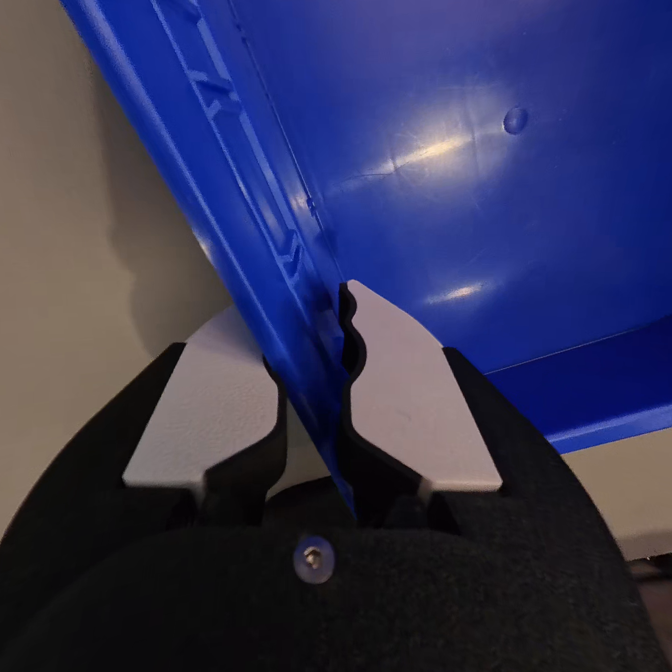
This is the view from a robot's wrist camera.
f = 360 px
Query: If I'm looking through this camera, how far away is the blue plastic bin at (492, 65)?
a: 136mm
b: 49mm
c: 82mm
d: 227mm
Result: a
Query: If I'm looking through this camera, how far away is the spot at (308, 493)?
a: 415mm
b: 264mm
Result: b
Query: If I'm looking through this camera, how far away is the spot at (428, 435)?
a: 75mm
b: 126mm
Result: a
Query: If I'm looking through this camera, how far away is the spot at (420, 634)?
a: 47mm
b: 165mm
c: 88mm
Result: a
